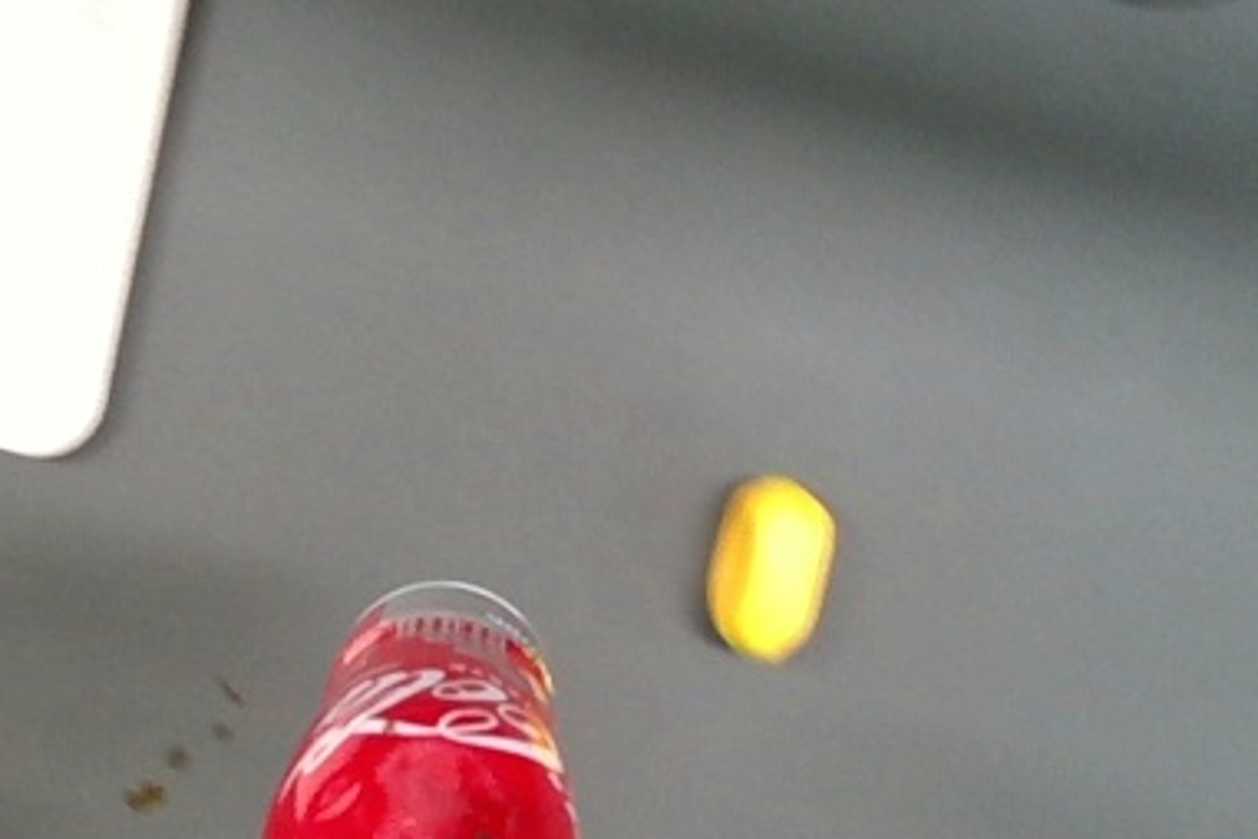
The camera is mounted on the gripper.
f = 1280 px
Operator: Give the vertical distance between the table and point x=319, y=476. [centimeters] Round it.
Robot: 0 centimetres
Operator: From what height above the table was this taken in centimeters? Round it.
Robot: 61 centimetres
